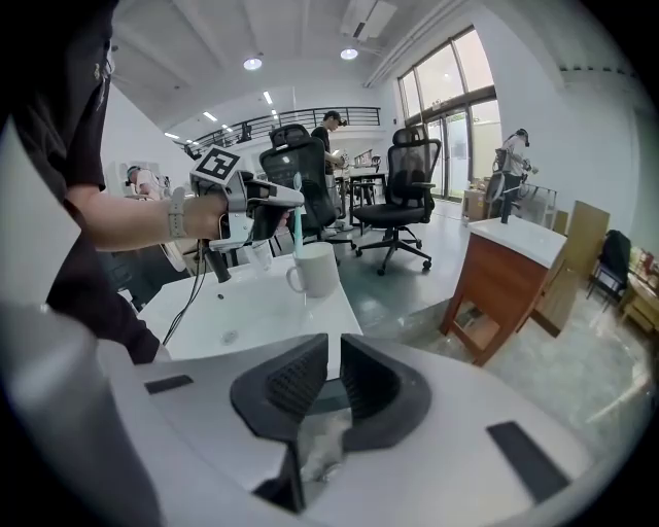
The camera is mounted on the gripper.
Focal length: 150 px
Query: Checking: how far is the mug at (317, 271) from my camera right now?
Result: Approx. 11.2 inches.
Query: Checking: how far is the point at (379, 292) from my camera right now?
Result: Approx. 39.1 inches.
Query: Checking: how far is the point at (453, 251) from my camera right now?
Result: Approx. 51.6 inches.
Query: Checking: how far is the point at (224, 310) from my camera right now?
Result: Approx. 16.1 inches.
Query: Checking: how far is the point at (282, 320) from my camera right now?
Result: Approx. 16.1 inches.
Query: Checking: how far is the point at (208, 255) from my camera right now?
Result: Approx. 15.3 inches.
